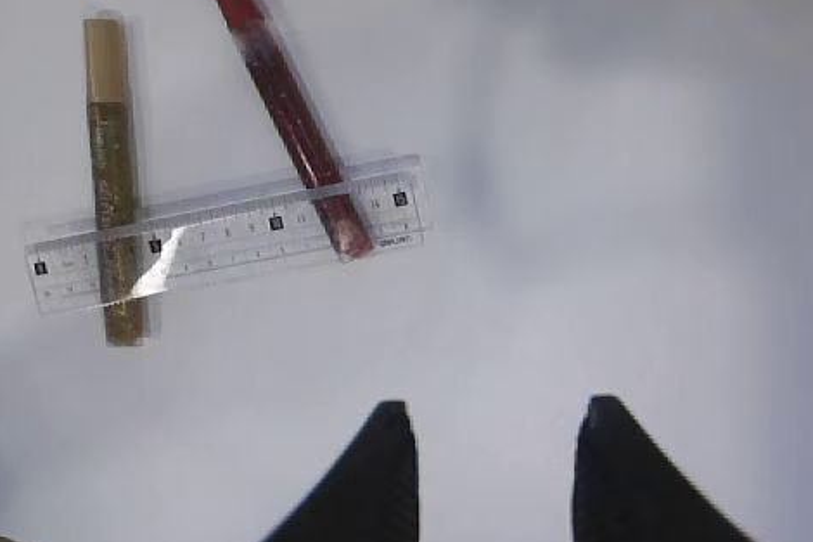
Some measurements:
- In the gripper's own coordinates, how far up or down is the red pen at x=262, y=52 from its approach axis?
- 0.006 meters up.
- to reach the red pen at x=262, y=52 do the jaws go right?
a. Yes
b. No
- b
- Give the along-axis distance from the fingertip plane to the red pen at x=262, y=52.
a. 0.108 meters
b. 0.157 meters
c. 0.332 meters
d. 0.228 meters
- d
